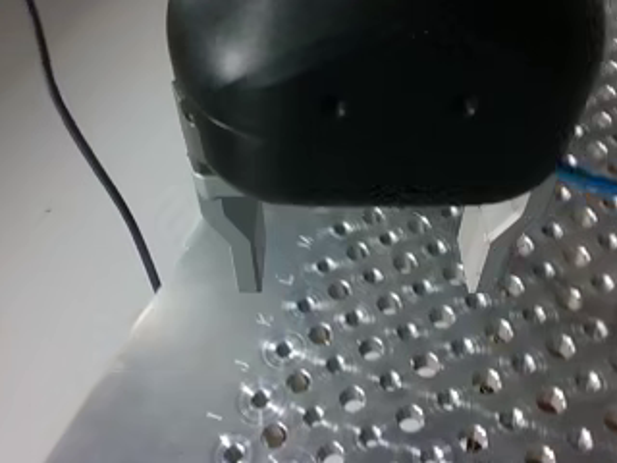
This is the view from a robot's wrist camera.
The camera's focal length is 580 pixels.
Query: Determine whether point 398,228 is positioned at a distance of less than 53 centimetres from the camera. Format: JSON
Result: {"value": true}
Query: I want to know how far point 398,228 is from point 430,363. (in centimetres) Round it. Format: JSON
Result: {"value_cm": 6}
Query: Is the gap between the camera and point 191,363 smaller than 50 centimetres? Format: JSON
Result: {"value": true}
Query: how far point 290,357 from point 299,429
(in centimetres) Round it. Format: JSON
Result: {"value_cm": 3}
